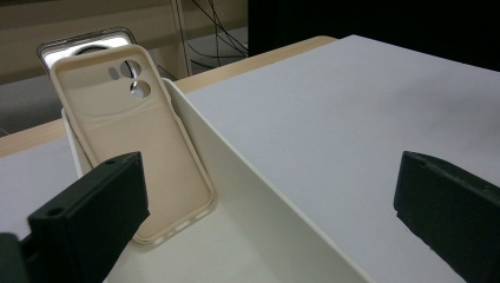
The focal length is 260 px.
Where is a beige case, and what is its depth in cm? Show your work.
Pixel: (109, 84)
Opposite edges: (93, 53), (177, 231)
Span in the image = √((177 − 93)² + (231 − 53)²) = 197 px
True span ≈ 17.2 cm
Depth = focal length × true span ÷ span in the image = 260 × 17.2 ÷ 197 = 22.7 cm
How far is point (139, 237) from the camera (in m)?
0.218
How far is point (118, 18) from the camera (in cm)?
138.4
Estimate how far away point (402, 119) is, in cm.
36.5
